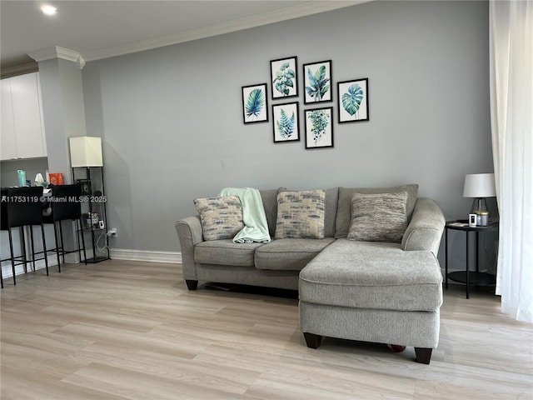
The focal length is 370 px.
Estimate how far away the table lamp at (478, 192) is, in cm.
283.6
